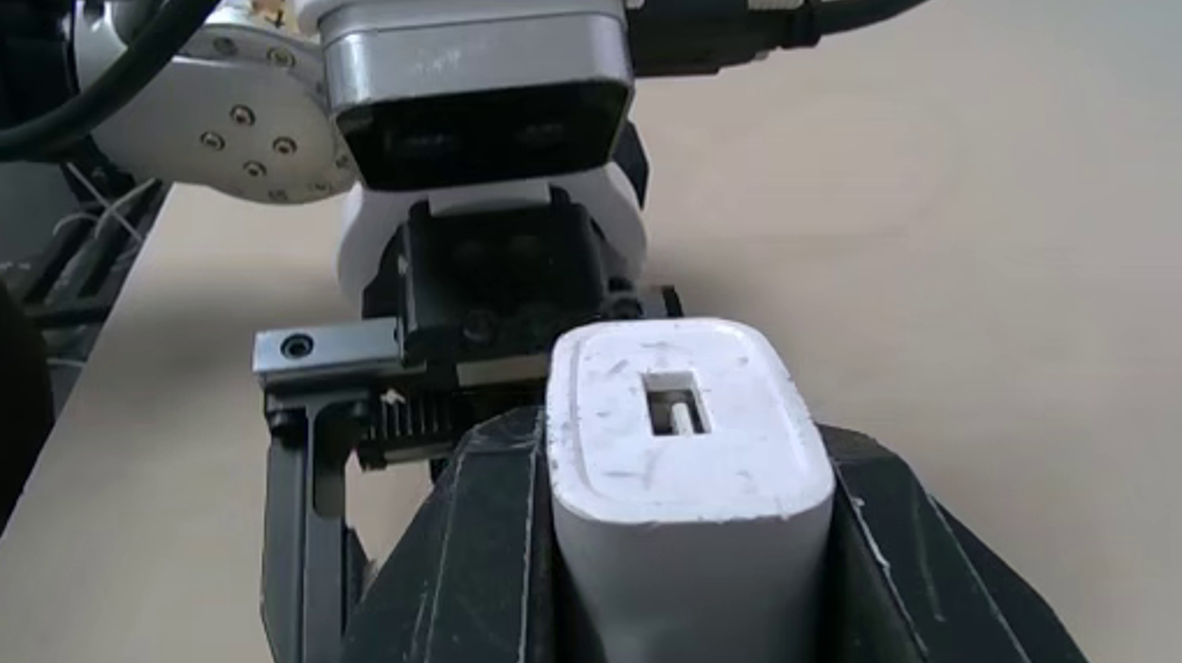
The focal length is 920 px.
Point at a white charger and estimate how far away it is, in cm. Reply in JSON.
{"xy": [682, 497], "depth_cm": 6.7}
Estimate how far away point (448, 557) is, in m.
0.07
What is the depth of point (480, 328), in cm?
15.9
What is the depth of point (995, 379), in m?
0.25
